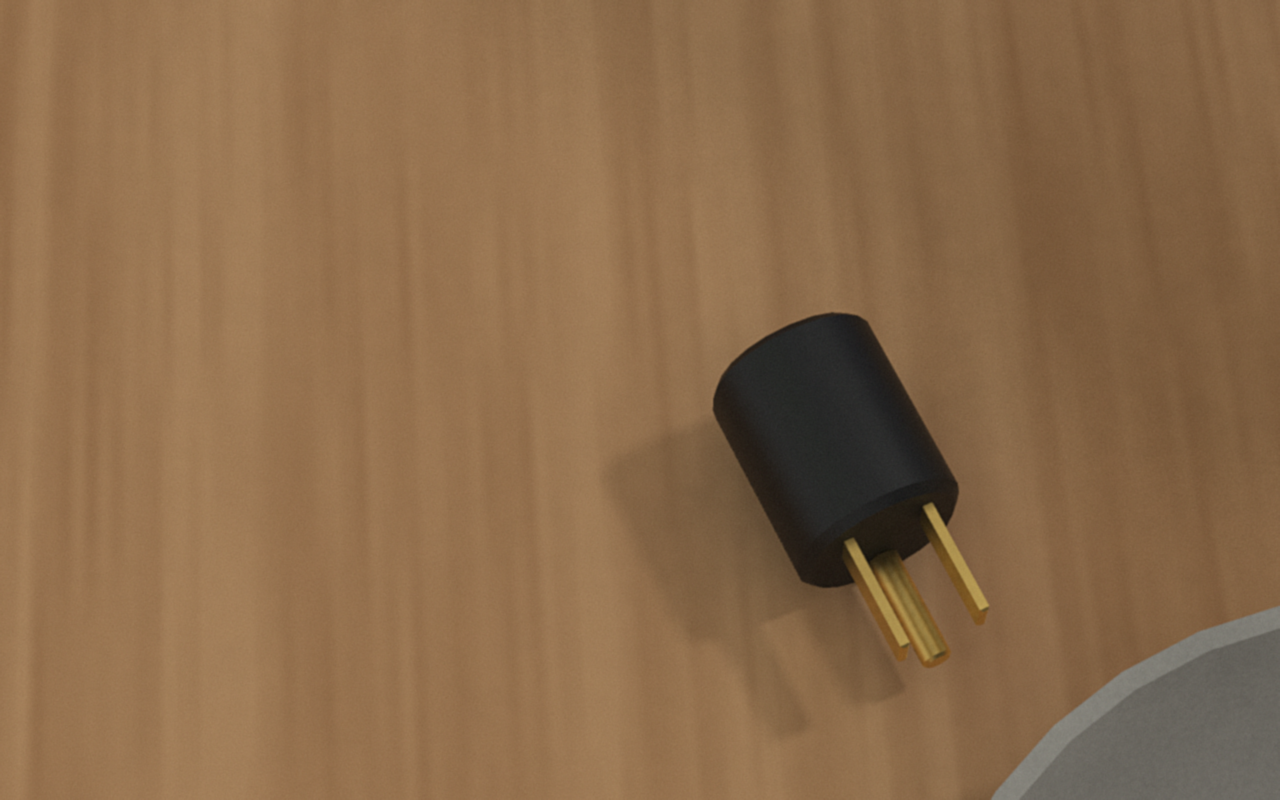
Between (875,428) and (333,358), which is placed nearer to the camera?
(875,428)

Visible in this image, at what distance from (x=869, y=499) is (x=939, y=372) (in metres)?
0.047

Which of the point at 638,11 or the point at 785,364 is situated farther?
the point at 638,11

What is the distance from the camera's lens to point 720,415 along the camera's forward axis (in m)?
0.452

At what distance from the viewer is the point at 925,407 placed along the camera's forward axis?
46.9cm

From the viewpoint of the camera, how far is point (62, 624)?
45.7 centimetres

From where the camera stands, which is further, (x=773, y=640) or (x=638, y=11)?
(x=638, y=11)

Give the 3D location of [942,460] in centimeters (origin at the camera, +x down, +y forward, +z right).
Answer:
(0.9, 44.1, 4.4)

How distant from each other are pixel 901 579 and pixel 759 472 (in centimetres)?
2.6

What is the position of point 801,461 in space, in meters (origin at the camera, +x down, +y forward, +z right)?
(0.009, 0.436, 0.023)

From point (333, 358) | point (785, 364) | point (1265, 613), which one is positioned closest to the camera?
point (1265, 613)

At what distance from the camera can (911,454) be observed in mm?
436

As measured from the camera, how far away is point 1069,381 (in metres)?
0.471

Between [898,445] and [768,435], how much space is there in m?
0.019

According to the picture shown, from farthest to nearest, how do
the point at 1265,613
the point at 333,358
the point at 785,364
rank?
1. the point at 333,358
2. the point at 785,364
3. the point at 1265,613

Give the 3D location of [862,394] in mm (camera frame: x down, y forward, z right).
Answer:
(-1, 439, 32)

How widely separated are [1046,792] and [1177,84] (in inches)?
5.47

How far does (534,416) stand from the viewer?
1.541ft

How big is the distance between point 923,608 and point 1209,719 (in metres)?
0.047

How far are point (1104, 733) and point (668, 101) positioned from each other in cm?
13.8

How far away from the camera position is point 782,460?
43.9cm

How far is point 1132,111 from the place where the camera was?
0.491m

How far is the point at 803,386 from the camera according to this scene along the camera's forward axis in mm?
439
